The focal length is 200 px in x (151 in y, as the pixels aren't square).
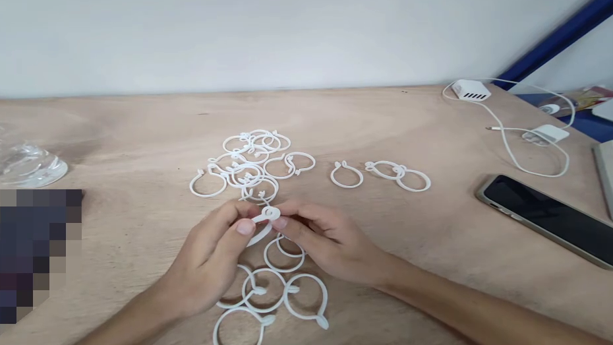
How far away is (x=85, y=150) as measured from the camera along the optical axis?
27.3 centimetres

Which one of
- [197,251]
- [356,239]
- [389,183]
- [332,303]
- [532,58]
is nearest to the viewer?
[197,251]

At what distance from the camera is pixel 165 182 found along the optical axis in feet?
0.85

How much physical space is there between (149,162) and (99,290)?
0.20 meters

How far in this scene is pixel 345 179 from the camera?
0.31 metres

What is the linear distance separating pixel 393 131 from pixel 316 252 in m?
0.33

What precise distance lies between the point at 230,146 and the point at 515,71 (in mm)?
726

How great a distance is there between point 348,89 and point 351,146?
237 millimetres

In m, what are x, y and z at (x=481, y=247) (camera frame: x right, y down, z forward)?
(0.201, 0.113, 0.278)

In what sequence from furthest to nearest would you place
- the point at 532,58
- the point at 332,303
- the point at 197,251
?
the point at 532,58
the point at 332,303
the point at 197,251

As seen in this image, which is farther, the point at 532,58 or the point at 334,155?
the point at 532,58

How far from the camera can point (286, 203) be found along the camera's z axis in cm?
18.8

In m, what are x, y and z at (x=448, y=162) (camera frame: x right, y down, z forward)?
(0.226, -0.024, 0.367)

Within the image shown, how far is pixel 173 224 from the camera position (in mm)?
228

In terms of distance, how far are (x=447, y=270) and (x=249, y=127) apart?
362 millimetres

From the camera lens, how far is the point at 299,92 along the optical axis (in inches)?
17.39

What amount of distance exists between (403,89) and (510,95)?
25.3cm

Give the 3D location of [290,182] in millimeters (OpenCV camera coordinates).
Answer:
(-24, 19, 290)

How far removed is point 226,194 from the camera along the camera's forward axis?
0.26 metres

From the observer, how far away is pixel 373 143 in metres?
0.37

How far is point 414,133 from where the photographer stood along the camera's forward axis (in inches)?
15.81

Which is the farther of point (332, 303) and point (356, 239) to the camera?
point (332, 303)
